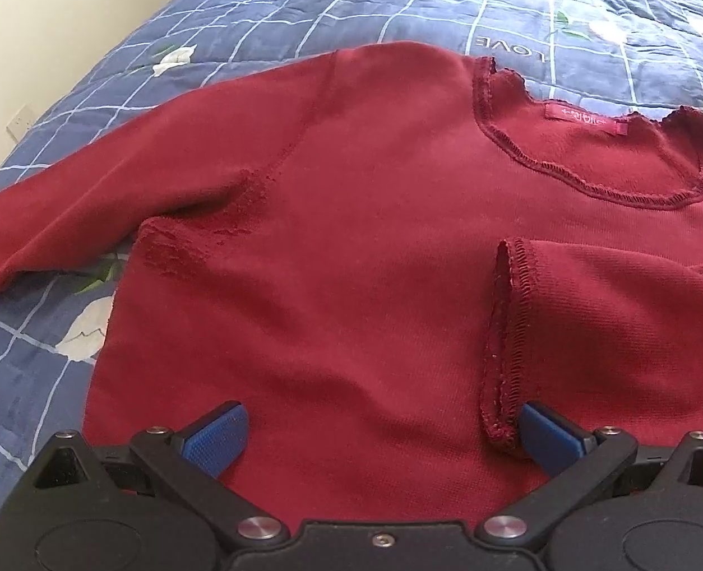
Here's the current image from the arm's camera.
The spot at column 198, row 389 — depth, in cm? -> 16.2 cm
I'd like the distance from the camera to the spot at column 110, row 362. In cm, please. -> 16.8 cm
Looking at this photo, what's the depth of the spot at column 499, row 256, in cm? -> 16.8 cm
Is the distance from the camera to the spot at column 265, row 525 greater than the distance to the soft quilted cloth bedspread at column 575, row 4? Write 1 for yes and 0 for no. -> 0
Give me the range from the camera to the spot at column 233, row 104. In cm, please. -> 24.2 cm
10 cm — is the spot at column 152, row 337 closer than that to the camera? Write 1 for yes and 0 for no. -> 0
